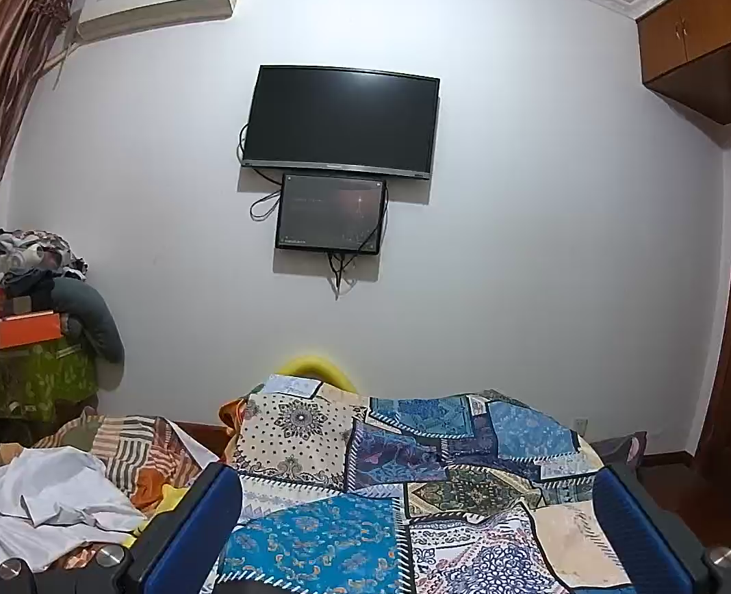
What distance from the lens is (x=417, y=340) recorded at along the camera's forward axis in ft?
5.578

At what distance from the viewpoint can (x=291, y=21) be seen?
157.0 cm

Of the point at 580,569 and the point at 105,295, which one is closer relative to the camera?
the point at 580,569

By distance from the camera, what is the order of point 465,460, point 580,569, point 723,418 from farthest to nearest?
point 723,418 > point 465,460 > point 580,569

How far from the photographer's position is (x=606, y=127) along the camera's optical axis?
1.644m

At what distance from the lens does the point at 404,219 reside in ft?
5.433

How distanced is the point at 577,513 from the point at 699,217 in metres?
2.032

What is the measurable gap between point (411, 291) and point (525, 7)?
1.522 meters

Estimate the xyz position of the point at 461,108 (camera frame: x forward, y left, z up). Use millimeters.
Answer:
(1625, -381, 809)

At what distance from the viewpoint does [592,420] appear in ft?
5.778

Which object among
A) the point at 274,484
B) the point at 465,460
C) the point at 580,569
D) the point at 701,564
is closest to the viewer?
the point at 701,564

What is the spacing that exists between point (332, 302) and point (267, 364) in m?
0.372

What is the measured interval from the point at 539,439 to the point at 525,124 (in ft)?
4.483

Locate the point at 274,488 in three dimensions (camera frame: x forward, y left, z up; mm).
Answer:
(685, 172, -335)

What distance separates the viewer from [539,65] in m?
1.615

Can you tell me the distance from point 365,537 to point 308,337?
1246 millimetres

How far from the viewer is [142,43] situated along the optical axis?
5.082 feet

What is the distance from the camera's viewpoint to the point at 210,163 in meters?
1.614

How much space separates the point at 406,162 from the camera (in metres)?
1.570

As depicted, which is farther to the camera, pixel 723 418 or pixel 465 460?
pixel 723 418

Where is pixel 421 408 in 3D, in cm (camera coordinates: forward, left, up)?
(104.4, -14.3, -28.6)

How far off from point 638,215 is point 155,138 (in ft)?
7.334

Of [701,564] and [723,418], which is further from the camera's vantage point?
[723,418]
